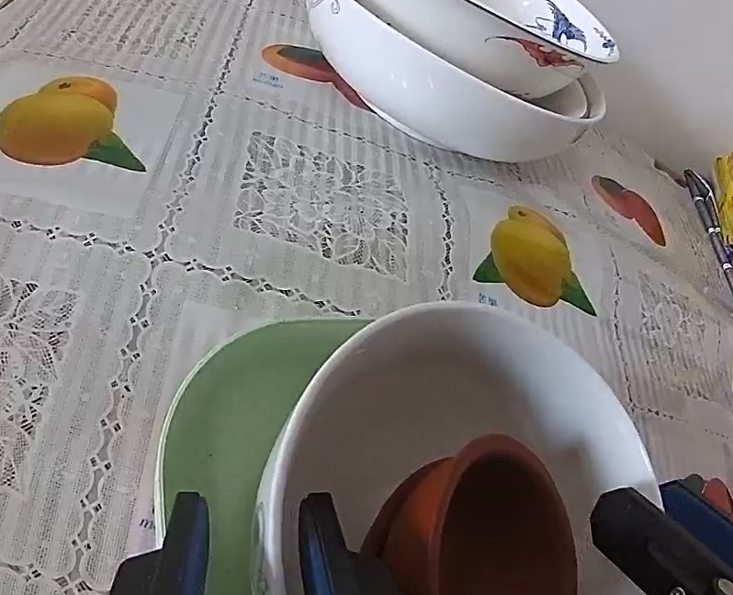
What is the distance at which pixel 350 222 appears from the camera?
25.9 cm

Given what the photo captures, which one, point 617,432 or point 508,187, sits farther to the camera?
point 508,187

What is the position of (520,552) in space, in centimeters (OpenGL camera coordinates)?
(4.4, -6.6, -13.7)

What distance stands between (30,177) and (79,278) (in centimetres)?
5.8

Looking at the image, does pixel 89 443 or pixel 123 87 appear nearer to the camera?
pixel 89 443

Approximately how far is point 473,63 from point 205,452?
231 mm

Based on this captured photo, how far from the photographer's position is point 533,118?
0.271 m

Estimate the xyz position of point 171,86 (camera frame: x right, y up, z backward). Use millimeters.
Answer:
(-96, 112, -267)

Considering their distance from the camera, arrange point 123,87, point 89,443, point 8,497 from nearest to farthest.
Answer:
point 8,497 → point 89,443 → point 123,87

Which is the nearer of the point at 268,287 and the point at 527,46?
the point at 268,287

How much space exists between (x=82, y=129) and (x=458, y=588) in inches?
9.38

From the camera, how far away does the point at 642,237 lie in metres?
0.391

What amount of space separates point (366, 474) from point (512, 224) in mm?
202

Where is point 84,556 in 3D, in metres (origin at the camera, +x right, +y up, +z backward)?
(-0.081, -0.076, -0.139)

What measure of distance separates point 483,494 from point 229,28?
0.309 meters

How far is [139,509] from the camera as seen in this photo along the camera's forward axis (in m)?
0.154

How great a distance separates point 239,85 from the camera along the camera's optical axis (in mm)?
288

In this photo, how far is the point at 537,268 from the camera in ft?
0.980

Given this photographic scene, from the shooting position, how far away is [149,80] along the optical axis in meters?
0.264

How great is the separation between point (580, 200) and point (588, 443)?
0.250 metres

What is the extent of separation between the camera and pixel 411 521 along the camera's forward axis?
112mm

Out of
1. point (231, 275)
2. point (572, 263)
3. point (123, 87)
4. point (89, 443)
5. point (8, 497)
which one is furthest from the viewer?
point (572, 263)

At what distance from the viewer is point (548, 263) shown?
305 millimetres
